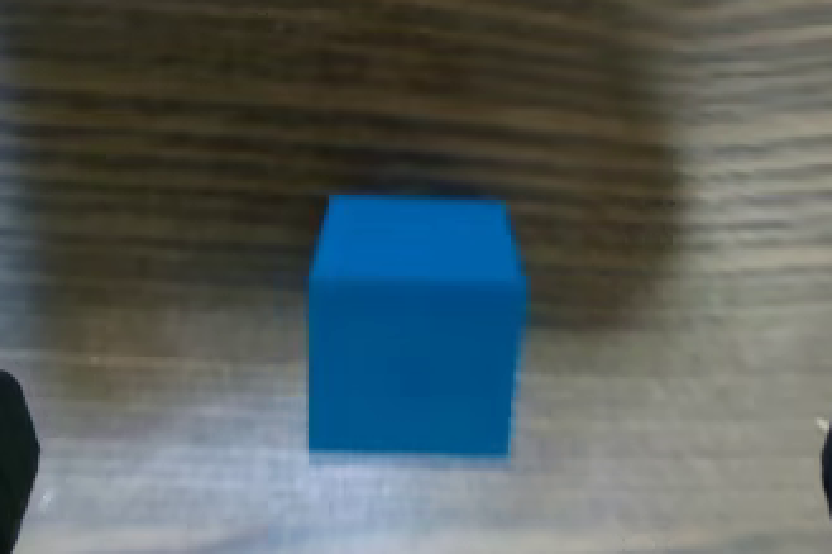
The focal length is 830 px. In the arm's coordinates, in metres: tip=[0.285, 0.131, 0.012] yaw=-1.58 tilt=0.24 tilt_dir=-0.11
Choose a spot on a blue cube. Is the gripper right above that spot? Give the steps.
Blue cube: pixel (416, 325)
Where the gripper would land: (428, 416)
Error right in the picture ≈ -0.002 m
Error up in the picture ≈ 0.013 m
Picture right, in the arm's axes = (cos(yaw), sin(yaw)) = (cos(-1.58), sin(-1.58)) = (-0.009, -1.000)
Picture up, in the arm's axes = (-sin(yaw), cos(yaw)) = (1.000, -0.009)
Move = error right × picture right + error up × picture up = -0.002 × (-0.009, -1.000) + 0.013 × (1.000, -0.009) = (0.013, 0.002) m
Goal = tip + move = (0.285, 0.131) + (0.013, 0.002) = (0.298, 0.133) m
Distance to move = √(0.013² + 0.002²) = 0.013 m
Lined up (within 0.02 m)? 0.013 < 0.02, so yes
